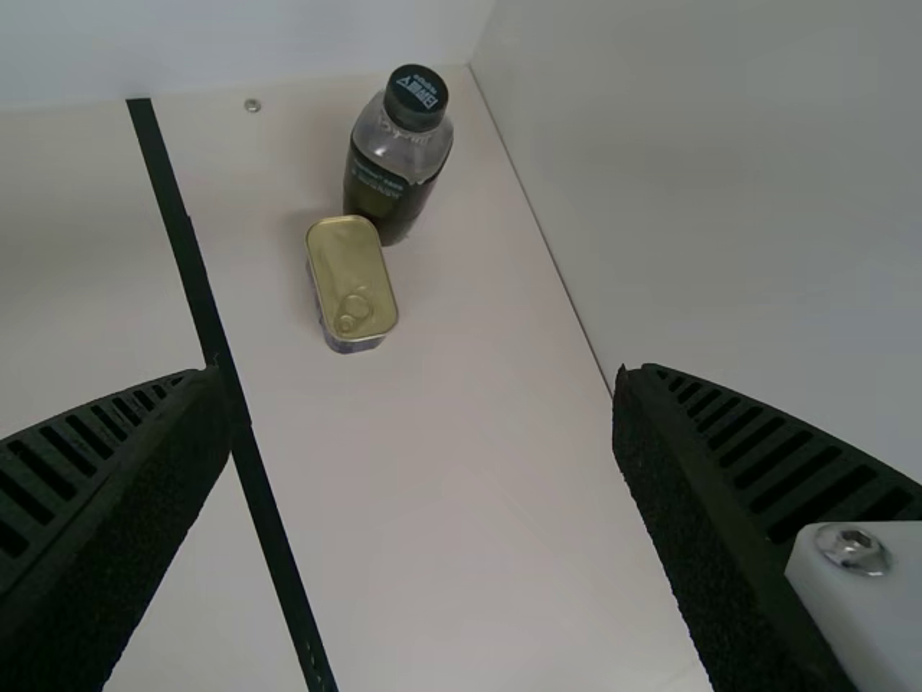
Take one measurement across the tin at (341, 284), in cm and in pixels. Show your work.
Real size ≈ 5.6 cm
Endpoints: (314, 291), (387, 275)
Apparent size = √((387 - 314)² + (291 - 275)²) = 75 px
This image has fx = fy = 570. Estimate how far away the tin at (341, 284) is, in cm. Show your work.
Distance = focal length × real size / apparent size = 570 × 5.6 / 75 = 42.6 cm
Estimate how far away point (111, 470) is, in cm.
8.1
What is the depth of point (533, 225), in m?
0.552
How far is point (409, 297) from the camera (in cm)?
49.0
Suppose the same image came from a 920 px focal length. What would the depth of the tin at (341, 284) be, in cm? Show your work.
Distance = focal length × real size / apparent size = 920 × 5.6 / 75 = 68.7 cm
